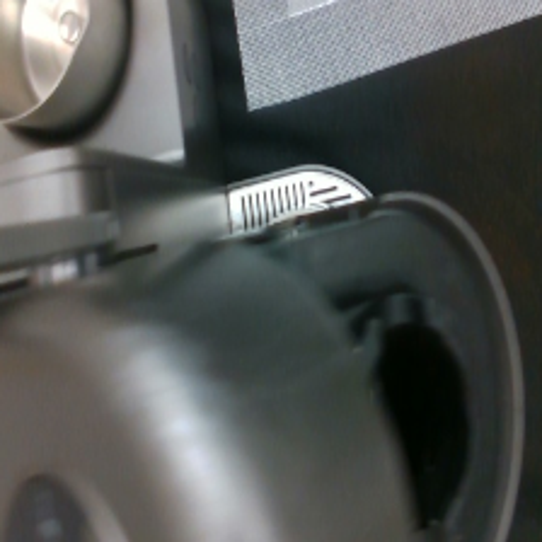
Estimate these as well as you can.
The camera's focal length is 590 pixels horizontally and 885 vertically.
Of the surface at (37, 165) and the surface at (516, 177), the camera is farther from the surface at (516, 177).
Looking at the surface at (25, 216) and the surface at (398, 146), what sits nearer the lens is the surface at (25, 216).
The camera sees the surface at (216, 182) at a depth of 0.423 metres.
